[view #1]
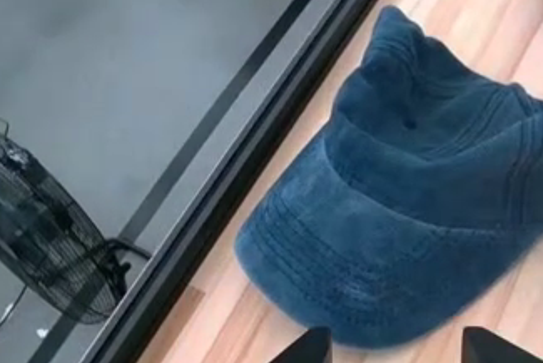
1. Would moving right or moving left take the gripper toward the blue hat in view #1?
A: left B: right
B
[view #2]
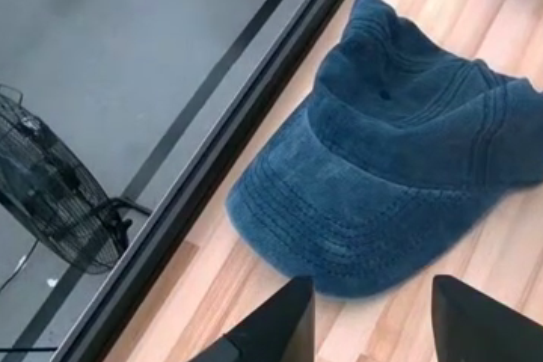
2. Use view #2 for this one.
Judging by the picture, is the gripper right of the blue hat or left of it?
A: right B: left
B
